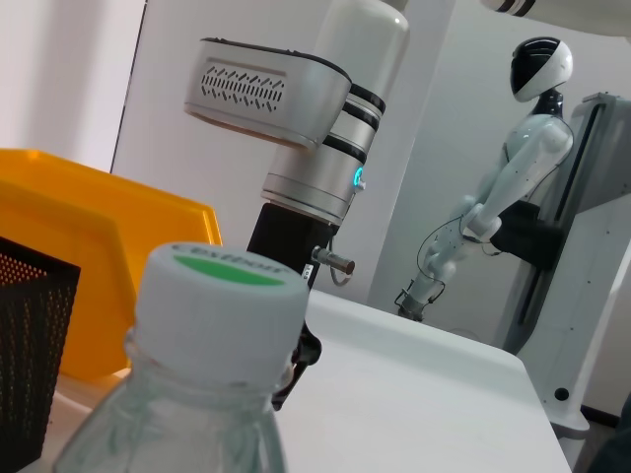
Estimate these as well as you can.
Operator: In this photo, does pixel column 138, row 134 lie less than 44 centimetres from the point the shot was taken from? (yes/no)
Robot: No
Operator: Is it pixel column 111, row 113 or pixel column 349, row 414 that's closer to the camera?
Robot: pixel column 349, row 414
Operator: From the camera, how far is pixel column 414, row 216? I need it in cm.
Robot: 256.3
Operator: need distance pixel column 111, row 113 to pixel column 349, row 414
I need it in cm.
Robot: 54.4
Operator: How far is pixel column 267, row 265 from where the picture was taken? I need it in cm.
Robot: 12.2
